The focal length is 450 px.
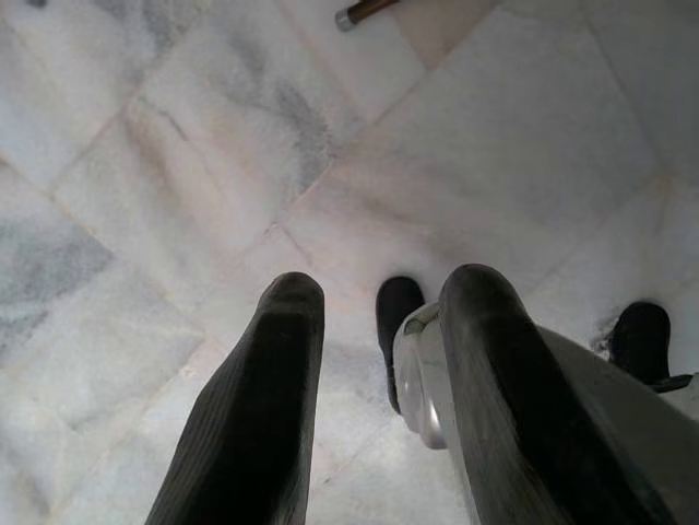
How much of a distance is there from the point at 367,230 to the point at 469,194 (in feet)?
0.489

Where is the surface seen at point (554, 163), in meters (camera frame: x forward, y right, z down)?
(0.618, 0.279, -0.134)

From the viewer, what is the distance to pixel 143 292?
2.143 ft

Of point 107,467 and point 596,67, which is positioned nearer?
point 596,67

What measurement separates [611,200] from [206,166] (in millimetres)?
565

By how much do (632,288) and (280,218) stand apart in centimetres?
50.3

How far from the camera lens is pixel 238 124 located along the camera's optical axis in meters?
0.633

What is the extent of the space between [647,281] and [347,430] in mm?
470

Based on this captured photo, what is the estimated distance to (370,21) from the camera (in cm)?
61.6

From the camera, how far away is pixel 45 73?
2.114 feet

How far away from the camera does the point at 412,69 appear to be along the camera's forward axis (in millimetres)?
618

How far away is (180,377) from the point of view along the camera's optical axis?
25.90 inches

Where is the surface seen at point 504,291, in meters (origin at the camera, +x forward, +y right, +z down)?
(0.094, 0.032, 0.006)

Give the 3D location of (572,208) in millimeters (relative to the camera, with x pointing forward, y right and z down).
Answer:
(621, 306, -73)

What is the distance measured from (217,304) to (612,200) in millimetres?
571

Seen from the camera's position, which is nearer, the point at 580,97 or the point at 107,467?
the point at 580,97

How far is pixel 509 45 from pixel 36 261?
0.740 meters

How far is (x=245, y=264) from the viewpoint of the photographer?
0.643m

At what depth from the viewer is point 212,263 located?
0.645 metres

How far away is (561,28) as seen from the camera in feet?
1.997
